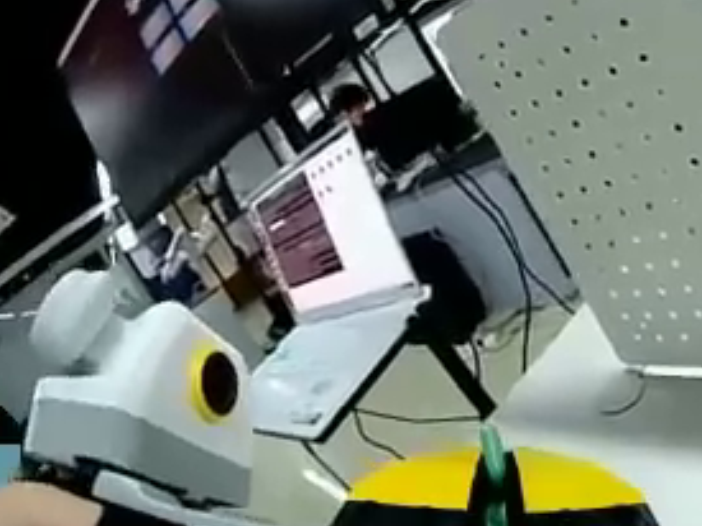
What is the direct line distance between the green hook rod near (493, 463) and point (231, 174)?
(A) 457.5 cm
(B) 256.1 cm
A
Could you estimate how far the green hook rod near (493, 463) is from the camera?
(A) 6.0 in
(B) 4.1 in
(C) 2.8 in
B
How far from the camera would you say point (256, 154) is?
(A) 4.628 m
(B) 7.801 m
A
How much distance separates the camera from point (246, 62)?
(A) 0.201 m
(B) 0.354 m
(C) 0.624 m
C
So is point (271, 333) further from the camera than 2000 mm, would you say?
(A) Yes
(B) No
A
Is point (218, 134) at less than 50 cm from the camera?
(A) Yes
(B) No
B
